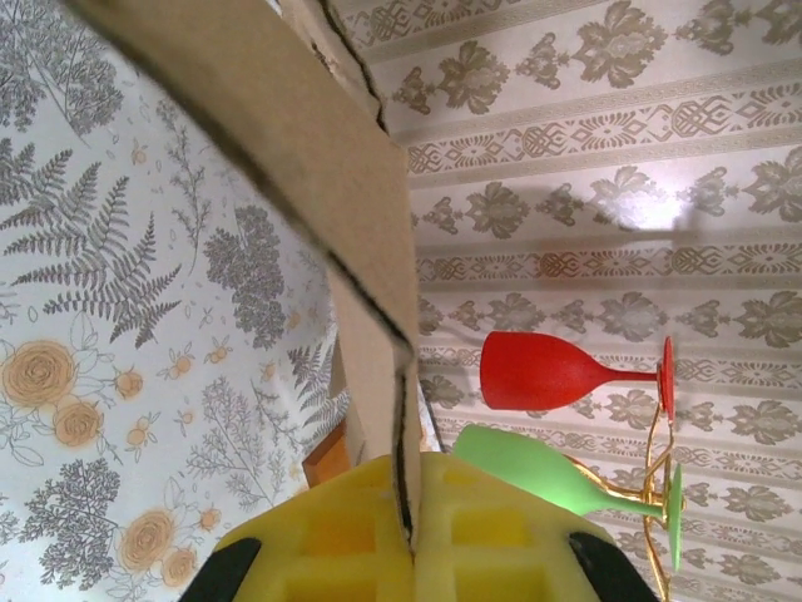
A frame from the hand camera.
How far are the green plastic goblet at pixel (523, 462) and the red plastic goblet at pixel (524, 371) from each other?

3.9 in

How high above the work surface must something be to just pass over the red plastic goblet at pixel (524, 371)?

10.6 in

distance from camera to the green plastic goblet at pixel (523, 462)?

15.6 in

